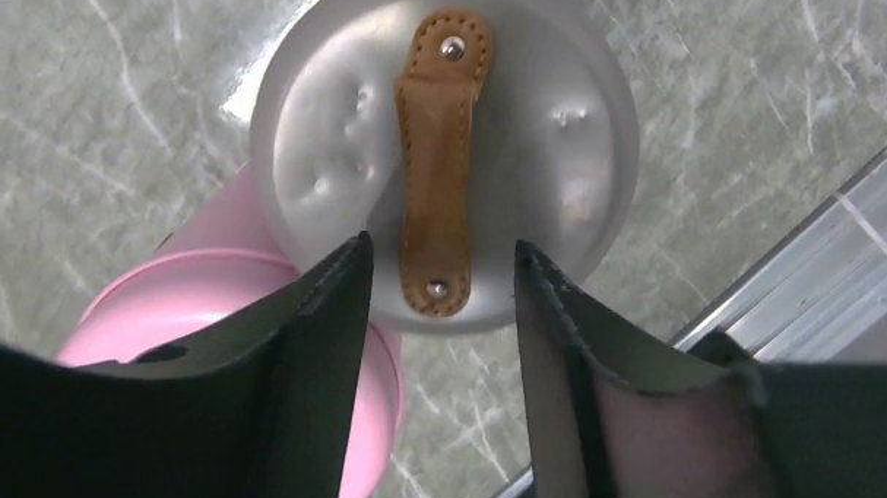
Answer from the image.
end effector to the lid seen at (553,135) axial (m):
0.021
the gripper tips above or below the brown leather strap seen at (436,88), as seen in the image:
below
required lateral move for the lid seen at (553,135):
right
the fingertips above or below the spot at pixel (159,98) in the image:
below
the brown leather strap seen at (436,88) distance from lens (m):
0.131
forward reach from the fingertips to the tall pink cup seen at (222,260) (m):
0.010
